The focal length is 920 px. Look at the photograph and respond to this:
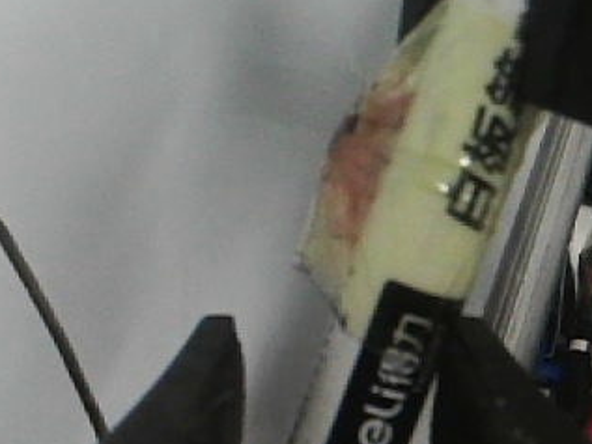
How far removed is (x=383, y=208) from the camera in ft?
0.288

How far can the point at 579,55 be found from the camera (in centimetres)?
9.9

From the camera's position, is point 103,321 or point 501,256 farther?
point 501,256

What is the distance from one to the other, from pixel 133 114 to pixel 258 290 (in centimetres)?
5.2

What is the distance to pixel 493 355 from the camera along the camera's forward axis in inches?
4.05

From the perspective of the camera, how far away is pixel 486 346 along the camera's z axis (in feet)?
0.345

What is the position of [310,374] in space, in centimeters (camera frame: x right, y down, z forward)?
(0.4, 3.7, 23.0)

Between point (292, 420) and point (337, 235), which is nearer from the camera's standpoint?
point (337, 235)

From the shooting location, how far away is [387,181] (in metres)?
0.086

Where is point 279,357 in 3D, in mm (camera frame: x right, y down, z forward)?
(-4, 32, 226)

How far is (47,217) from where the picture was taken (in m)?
0.196

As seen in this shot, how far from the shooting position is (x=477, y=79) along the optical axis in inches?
3.56

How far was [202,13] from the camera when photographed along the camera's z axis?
226 mm

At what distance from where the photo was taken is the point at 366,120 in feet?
0.302

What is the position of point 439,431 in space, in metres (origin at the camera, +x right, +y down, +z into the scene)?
(0.016, 0.024, 0.108)

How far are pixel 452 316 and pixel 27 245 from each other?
0.406 ft

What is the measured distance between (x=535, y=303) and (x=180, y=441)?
19.2 cm

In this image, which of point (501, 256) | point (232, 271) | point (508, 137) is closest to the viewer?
point (508, 137)

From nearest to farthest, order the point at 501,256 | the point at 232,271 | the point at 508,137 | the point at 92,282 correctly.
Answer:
the point at 508,137
the point at 92,282
the point at 232,271
the point at 501,256

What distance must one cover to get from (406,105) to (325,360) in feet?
0.090

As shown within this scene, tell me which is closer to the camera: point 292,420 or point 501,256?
point 292,420

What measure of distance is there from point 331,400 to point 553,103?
3.9 cm
